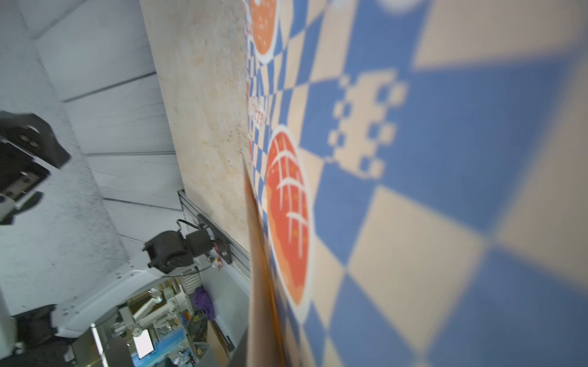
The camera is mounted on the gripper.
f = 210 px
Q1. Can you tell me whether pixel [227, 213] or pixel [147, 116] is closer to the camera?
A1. pixel [227, 213]

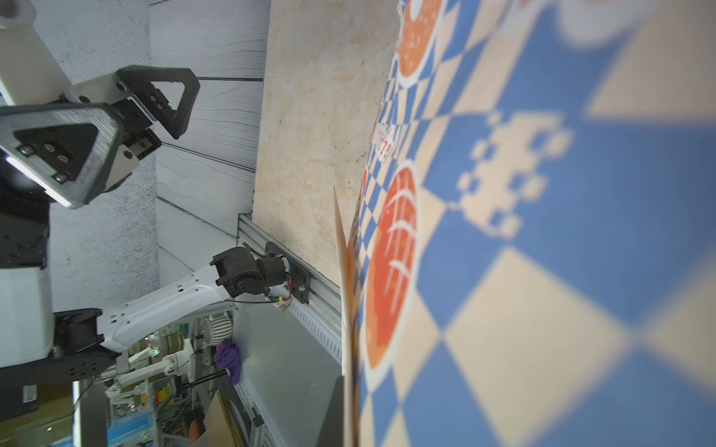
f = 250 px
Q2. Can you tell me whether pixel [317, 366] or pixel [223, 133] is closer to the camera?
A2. pixel [317, 366]

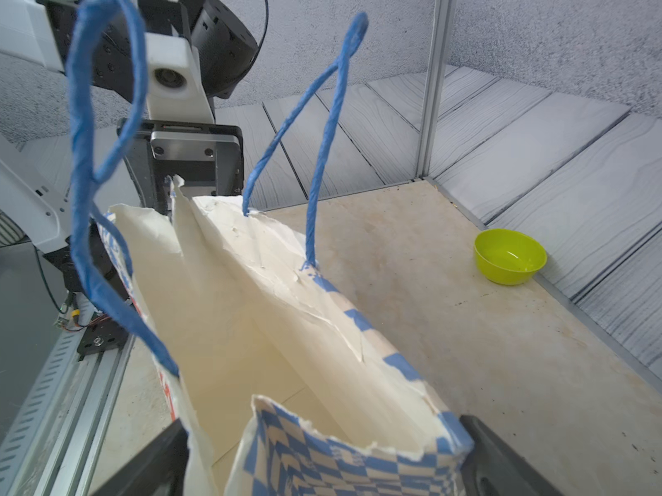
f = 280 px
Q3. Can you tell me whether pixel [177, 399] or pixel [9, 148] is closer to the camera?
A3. pixel [177, 399]

